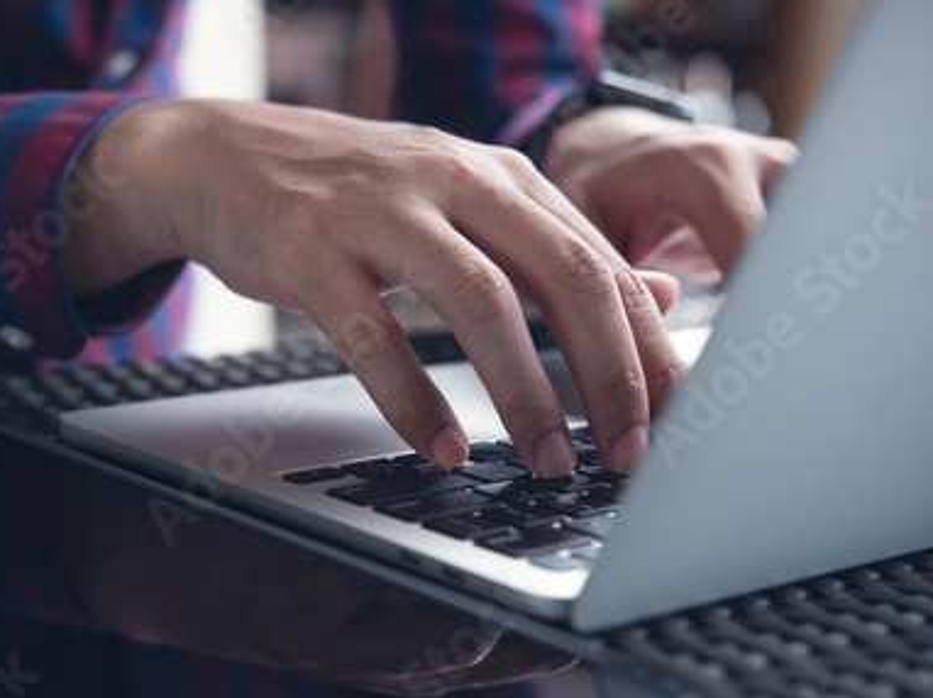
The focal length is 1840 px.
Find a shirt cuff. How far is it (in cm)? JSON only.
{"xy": [10, 223], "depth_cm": 57.8}
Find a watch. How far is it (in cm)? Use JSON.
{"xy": [609, 98], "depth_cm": 79.2}
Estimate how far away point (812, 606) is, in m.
0.377
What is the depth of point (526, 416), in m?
0.451
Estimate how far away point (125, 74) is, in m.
0.868
